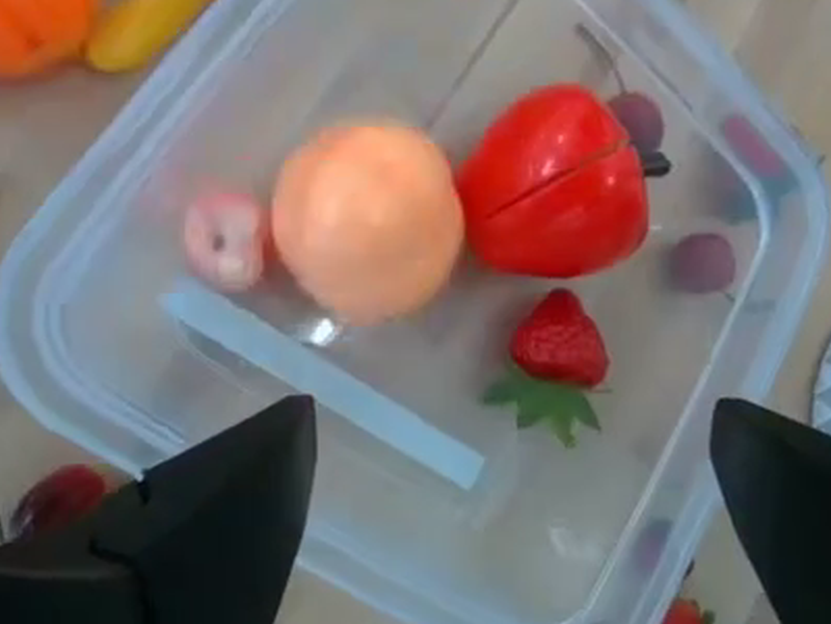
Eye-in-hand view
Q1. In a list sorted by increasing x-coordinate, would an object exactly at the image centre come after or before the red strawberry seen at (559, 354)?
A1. before

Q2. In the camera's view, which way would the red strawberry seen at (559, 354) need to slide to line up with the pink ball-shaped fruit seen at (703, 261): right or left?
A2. right

